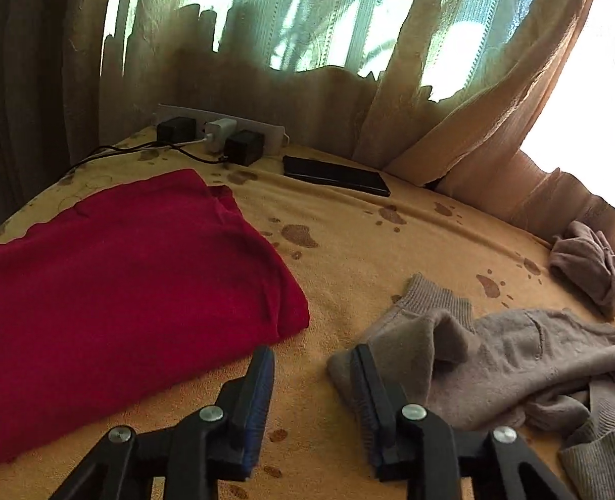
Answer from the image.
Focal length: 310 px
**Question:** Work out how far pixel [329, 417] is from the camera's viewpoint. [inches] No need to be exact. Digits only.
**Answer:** 7

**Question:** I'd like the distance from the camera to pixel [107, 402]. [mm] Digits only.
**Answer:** 140

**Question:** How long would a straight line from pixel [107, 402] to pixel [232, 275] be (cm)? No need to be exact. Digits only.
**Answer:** 13

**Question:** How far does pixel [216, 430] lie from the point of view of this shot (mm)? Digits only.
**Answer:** 66

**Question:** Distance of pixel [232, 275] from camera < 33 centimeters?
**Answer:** yes

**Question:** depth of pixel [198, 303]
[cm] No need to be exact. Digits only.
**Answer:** 21

